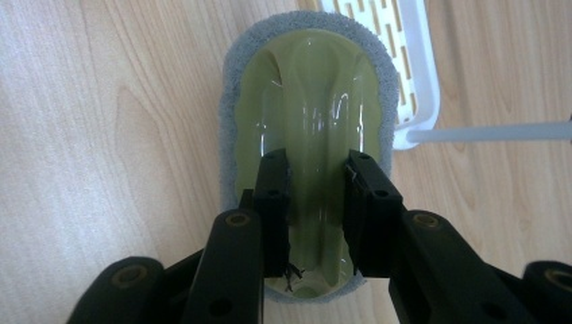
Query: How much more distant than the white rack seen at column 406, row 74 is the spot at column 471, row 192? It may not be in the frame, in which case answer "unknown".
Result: 3.5 centimetres
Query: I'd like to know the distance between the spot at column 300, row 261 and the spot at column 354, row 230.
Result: 2.5 centimetres
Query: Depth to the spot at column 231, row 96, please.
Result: 11.0 centimetres
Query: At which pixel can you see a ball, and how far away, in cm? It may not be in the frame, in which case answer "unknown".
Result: unknown
